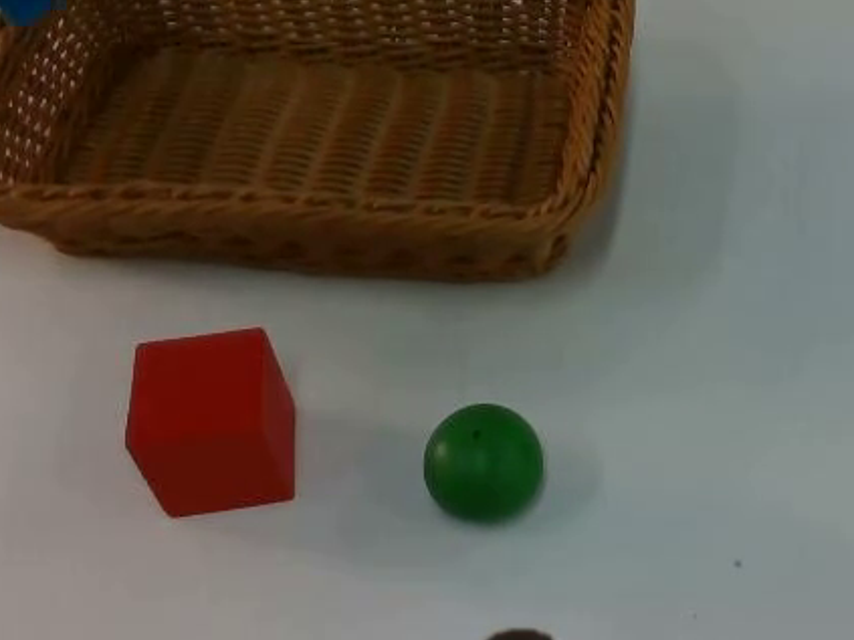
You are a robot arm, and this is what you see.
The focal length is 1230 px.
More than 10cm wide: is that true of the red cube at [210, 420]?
no

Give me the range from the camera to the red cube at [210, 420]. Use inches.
17.1in from the camera.

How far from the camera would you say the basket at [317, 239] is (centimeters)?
Somewhere near 51.4cm.

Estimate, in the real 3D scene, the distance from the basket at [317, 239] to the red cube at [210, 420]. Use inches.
Somewhere around 4.3in.

